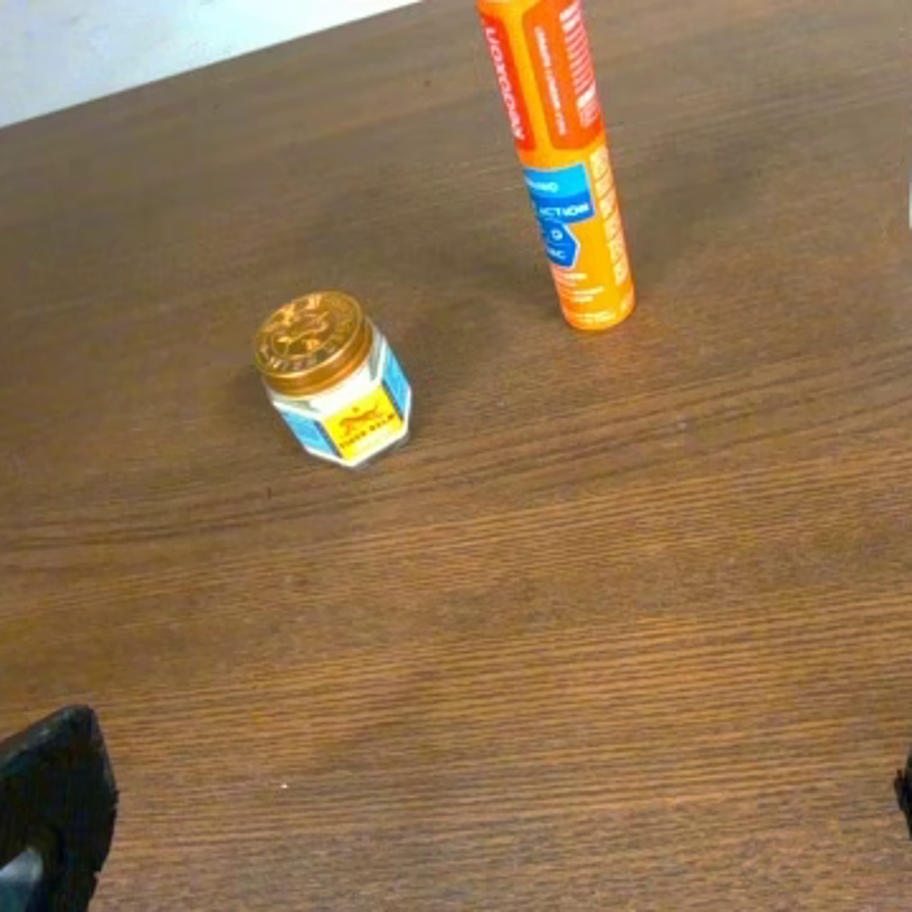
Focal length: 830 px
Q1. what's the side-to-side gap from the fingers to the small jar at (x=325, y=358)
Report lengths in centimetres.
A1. left: 6.1cm

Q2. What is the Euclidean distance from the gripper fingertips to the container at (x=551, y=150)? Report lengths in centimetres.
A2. 20.0cm

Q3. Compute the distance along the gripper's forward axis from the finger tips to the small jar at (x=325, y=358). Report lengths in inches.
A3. 7.0in

